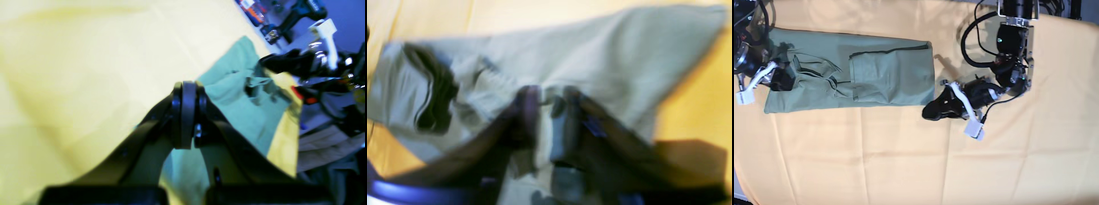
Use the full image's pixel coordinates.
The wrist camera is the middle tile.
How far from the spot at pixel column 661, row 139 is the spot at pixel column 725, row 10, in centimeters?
9.5
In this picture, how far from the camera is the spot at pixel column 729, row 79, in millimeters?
99
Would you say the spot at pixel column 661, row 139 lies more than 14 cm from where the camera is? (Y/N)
N
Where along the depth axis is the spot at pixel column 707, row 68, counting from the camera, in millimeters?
103
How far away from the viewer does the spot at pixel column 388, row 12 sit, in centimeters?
31.7
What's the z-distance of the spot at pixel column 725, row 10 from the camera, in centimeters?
10.0
